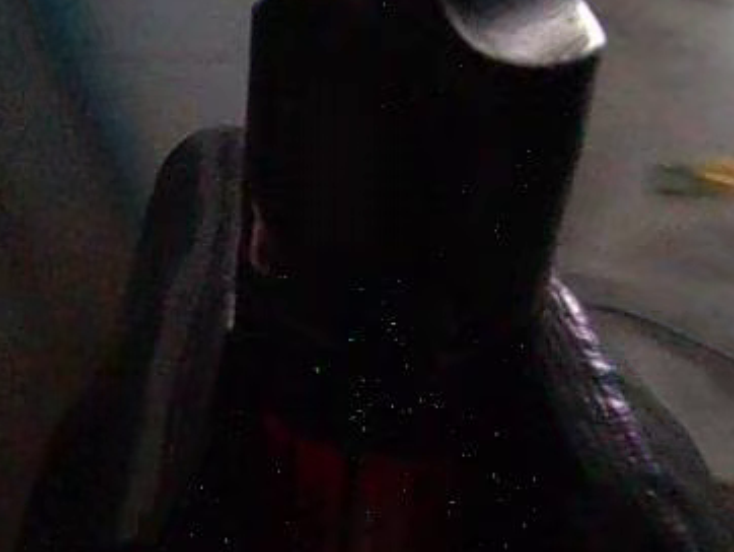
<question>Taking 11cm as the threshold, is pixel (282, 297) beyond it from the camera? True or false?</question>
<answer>False.</answer>
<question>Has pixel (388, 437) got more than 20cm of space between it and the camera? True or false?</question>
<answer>False.</answer>
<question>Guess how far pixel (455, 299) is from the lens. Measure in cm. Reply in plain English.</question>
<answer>The z-distance from the camera to pixel (455, 299) is 6.3cm.</answer>
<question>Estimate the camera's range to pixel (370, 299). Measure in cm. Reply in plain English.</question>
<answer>The z-distance from the camera to pixel (370, 299) is 6.2cm.</answer>
